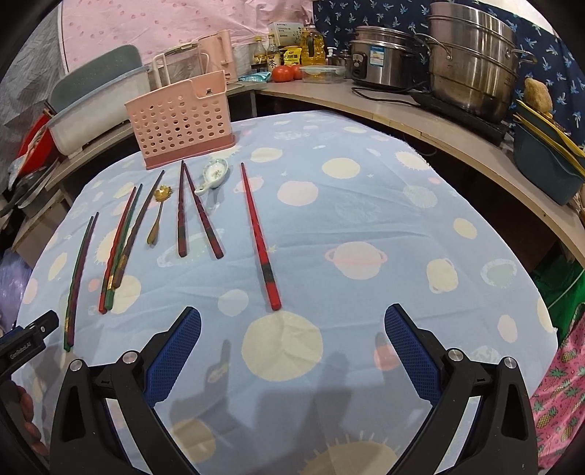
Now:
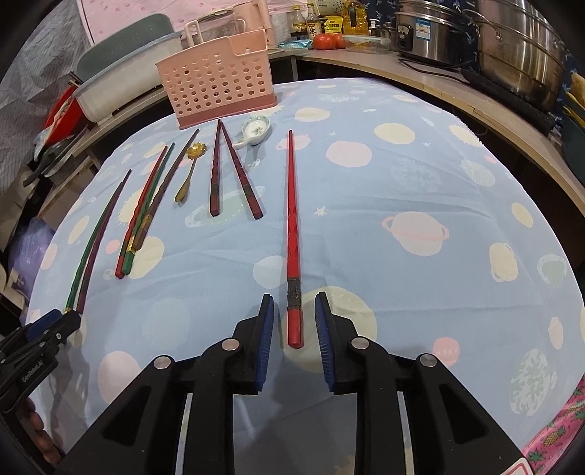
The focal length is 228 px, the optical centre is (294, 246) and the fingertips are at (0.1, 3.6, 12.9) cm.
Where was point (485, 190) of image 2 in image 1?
[426, 211]
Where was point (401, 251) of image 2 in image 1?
[342, 277]
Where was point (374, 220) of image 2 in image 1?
[318, 253]
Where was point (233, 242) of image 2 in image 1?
[200, 280]
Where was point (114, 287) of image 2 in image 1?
[99, 321]
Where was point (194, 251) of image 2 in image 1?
[167, 288]
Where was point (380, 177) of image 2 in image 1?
[325, 212]
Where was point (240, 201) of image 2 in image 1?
[203, 243]
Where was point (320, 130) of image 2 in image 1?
[273, 170]
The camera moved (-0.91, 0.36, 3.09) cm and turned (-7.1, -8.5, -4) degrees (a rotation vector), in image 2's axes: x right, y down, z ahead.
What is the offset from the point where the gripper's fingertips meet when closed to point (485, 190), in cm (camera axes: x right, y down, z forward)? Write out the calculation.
Same point in image 1: (426, 211)
Lens distortion: too large to triangulate
Estimated depth ≈ 16.5 cm
Right of the camera ≈ 19.5 cm
Down from the camera ≈ -5.7 cm
From the fingertips = (right, down, depth) - fingertips = (19.5, -5.7, 16.5) - (0.1, 3.6, 12.9) = (19.4, -9.3, 3.6) cm
Would the fingertips close on that exact spot? no
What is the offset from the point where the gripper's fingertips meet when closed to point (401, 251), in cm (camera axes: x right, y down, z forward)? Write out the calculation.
Same point in image 1: (342, 277)
Lens distortion: too large to triangulate
Estimated depth ≈ 14.0 cm
Right of the camera ≈ 7.2 cm
Down from the camera ≈ 0.3 cm
From the fingertips = (right, down, depth) - fingertips = (7.2, 0.3, 14.0) - (0.1, 3.6, 12.9) = (7.1, -3.3, 1.1) cm
Would the fingertips close on that exact spot? no
